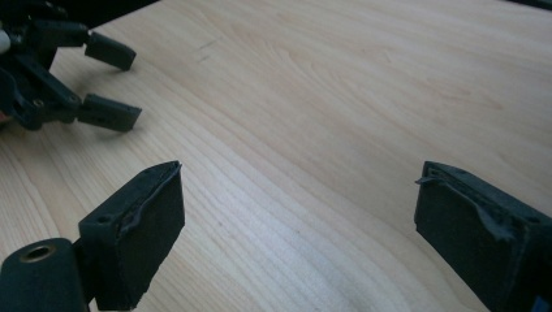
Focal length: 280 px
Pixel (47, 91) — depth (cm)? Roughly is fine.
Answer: Depth: 19 cm.
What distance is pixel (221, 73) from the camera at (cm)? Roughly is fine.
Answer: 28 cm, roughly.
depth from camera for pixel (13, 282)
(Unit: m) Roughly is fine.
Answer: Around 0.05 m.
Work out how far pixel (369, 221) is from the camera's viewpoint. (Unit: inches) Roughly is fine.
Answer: 7 in.
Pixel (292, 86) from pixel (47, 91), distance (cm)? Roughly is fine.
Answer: About 19 cm, straight-line.
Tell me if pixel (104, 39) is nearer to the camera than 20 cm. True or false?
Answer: false
